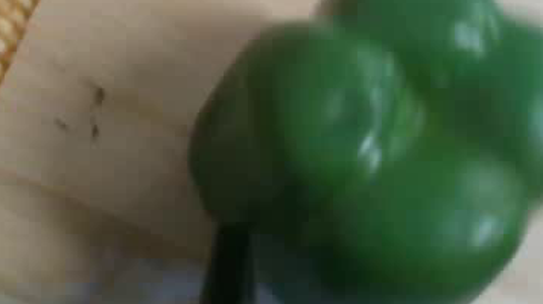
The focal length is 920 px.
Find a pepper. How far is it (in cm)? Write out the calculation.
Pixel: (387, 137)
Edges: (275, 26), (508, 259)
Apparent size = √((508 - 275)² + (259 - 26)²) = 330 px
Actual size ≈ 5.9 cm
Distance = focal length · actual size / apparent size = 920 · 5.9 / 330 = 16.4 cm
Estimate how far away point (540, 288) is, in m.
0.25
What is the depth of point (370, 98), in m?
0.16
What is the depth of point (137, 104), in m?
0.22
